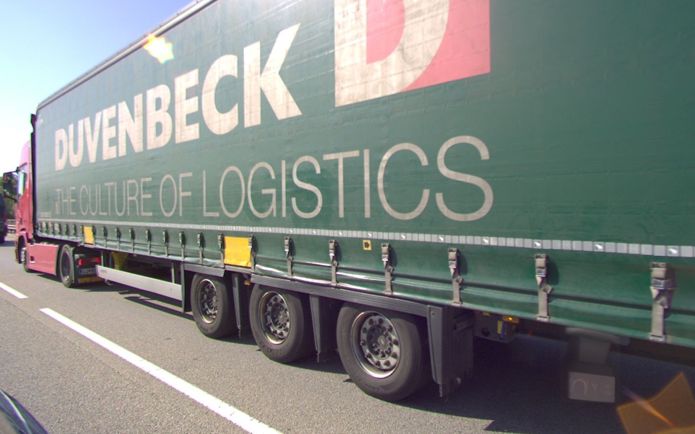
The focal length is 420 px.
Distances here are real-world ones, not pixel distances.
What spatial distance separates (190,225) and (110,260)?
14.8ft

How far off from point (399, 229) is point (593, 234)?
48.9 inches

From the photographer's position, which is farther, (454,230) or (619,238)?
(454,230)

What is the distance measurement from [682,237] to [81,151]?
29.9 ft

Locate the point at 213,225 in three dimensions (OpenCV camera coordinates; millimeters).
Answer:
(-1512, 92, 4868)

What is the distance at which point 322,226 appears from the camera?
141 inches

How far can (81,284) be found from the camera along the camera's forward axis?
27.2 feet

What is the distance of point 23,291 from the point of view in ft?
28.1

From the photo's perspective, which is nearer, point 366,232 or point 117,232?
point 366,232

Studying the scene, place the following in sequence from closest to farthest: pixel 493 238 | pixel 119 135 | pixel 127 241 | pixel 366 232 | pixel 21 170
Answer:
1. pixel 493 238
2. pixel 366 232
3. pixel 127 241
4. pixel 119 135
5. pixel 21 170

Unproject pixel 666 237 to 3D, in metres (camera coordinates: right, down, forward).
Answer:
(1.54, 0.09, 2.01)

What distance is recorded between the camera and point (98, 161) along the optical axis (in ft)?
24.1

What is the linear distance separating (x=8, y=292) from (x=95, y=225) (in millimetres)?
2590

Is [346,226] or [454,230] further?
[346,226]

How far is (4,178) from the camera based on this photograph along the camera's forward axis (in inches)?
459

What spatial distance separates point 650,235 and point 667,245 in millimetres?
79

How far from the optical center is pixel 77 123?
8218 mm

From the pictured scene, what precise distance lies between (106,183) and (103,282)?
2457 mm

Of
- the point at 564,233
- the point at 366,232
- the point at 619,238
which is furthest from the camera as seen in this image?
the point at 366,232

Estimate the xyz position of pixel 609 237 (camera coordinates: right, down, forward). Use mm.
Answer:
(1346, 103, 2148)

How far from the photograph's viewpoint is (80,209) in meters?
7.97

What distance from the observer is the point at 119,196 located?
6895mm

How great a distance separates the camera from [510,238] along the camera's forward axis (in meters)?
2.47
